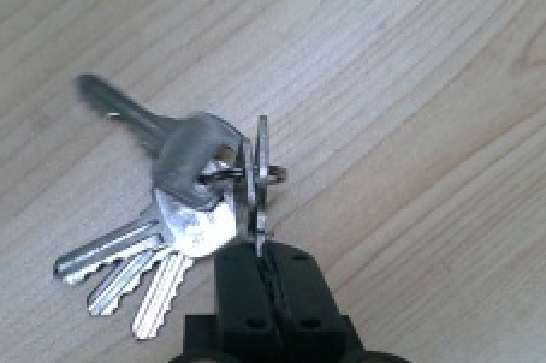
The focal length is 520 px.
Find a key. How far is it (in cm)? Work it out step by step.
Location: (169, 275)
Edges: (140, 337), (182, 253)
Apparent size = sqrt((182 - 140)^2 + (337 - 253)^2) = 94 px
True size: about 2.5 cm
Distance = focal length * true size / apparent size = 520 * 2.5 / 94 = 13.8 cm
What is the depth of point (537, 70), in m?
0.144
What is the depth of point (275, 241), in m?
0.127
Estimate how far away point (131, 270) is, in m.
0.140
